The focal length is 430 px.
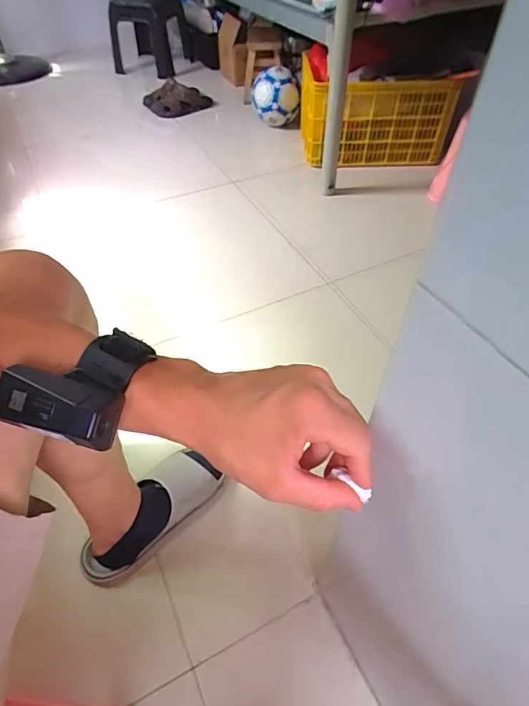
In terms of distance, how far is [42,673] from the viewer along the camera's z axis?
1.777 feet

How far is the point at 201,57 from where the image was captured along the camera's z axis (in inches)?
85.35

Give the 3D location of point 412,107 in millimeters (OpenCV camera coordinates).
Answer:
(463, -766, 1334)

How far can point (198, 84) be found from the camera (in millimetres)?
1964

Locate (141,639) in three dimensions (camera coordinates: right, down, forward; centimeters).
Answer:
(-16.9, 39.5, 58.7)

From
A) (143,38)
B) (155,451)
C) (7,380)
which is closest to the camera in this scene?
(7,380)

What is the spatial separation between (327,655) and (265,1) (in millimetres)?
1488

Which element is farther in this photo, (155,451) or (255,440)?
(155,451)

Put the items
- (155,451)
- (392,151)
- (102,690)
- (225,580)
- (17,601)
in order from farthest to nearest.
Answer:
(392,151) → (155,451) → (225,580) → (102,690) → (17,601)

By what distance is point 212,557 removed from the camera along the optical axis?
2.206ft

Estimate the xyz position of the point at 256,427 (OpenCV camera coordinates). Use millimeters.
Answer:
(-4, 44, 250)

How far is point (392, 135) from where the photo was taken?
1.422m

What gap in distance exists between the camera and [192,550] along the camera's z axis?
2.226 ft

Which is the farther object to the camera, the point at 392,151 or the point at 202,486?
the point at 392,151

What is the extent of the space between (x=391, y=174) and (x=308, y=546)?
4.386 ft

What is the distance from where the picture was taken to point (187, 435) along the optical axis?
0.263 metres

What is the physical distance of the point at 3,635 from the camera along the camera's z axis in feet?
1.108

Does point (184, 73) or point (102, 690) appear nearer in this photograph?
point (102, 690)

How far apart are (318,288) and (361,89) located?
66.6 centimetres

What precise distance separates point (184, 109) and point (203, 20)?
50.0 cm

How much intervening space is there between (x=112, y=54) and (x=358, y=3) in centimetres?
149.6

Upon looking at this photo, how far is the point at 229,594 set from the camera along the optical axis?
2.087 feet

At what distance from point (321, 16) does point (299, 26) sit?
0.134 m
